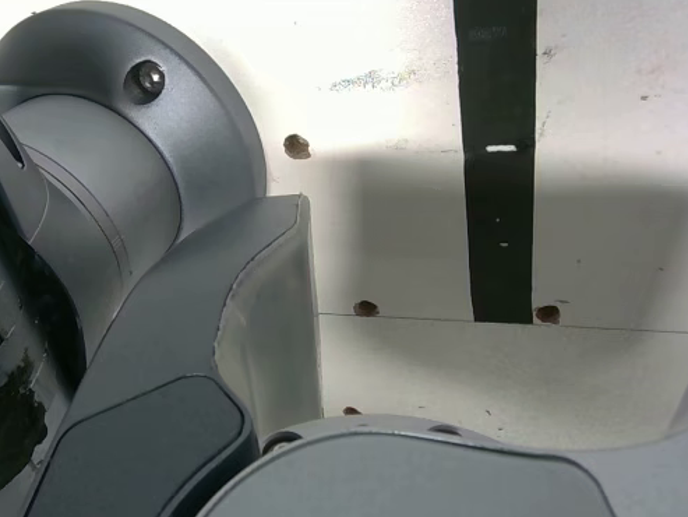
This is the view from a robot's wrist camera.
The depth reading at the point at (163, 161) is 16.4 centimeters.
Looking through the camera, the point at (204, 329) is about 8.1 centimeters away.
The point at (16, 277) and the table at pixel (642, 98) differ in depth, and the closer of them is the point at (16, 277).
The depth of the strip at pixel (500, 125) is 15.8 centimeters.
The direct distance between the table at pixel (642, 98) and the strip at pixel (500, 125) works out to 3.5 centimeters.
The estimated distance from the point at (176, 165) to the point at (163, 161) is 0.4 centimeters.
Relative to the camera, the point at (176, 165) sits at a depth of 16.5 centimeters.
